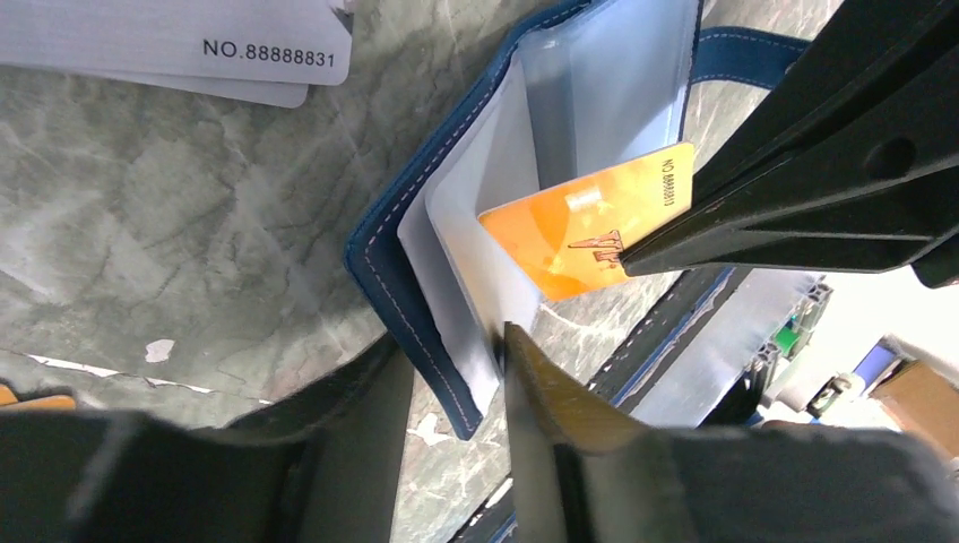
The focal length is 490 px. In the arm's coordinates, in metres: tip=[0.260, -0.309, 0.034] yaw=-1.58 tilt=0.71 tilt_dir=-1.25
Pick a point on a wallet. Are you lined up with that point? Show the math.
Wallet: at (570, 106)
Where the gripper would land if it went straight down: (458, 331)
Gap right in the picture ≈ 0.056 m
Gap up in the picture ≈ 0.053 m
Picture right, in the arm's axes = (cos(yaw), sin(yaw)) = (cos(-1.58), sin(-1.58)) = (-0.009, -1.000)
Picture up, in the arm's axes = (-sin(yaw), cos(yaw)) = (1.000, -0.009)
Move = gap right × picture right + gap up × picture up = 0.056 × (-0.009, -1.000) + 0.053 × (1.000, -0.009) = (0.052, -0.056) m
Target = tip + move = (0.260, -0.309) + (0.052, -0.056) = (0.312, -0.365) m
Length of the move = √(0.052² + (-0.056)²) = 0.076 m
Lined up (within 0.02 m)? 0.076 ≥ 0.02, so no
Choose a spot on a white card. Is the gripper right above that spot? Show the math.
White card: at (255, 40)
Where the gripper would land if it went straight down: (458, 331)
Gap right in the picture ≈ -0.033 m
Gap up in the picture ≈ 0.085 m
Picture right, in the arm's axes = (cos(yaw), sin(yaw)) = (cos(-1.58), sin(-1.58)) = (-0.009, -1.000)
Picture up, in the arm's axes = (-sin(yaw), cos(yaw)) = (1.000, -0.009)
Move = gap right × picture right + gap up × picture up = -0.033 × (-0.009, -1.000) + 0.085 × (1.000, -0.009) = (0.085, 0.032) m
Target = tip + move = (0.260, -0.309) + (0.085, 0.032) = (0.345, -0.277) m
Length of the move = √(0.085² + 0.032²) = 0.091 m
Lined up (within 0.02 m)? 0.091 ≥ 0.02, so no
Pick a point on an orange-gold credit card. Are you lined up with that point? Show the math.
Orange-gold credit card: at (564, 231)
Where the gripper would land if it went straight down: (458, 331)
Gap right in the picture ≈ 0.031 m
Gap up in the picture ≈ 0.029 m
Picture right, in the arm's axes = (cos(yaw), sin(yaw)) = (cos(-1.58), sin(-1.58)) = (-0.009, -1.000)
Picture up, in the arm's axes = (-sin(yaw), cos(yaw)) = (1.000, -0.009)
Move = gap right × picture right + gap up × picture up = 0.031 × (-0.009, -1.000) + 0.029 × (1.000, -0.009) = (0.029, -0.031) m
Target = tip + move = (0.260, -0.309) + (0.029, -0.031) = (0.289, -0.340) m
Length of the move = √(0.029² + (-0.031)²) = 0.042 m
Lined up (within 0.02 m)? 0.042 ≥ 0.02, so no
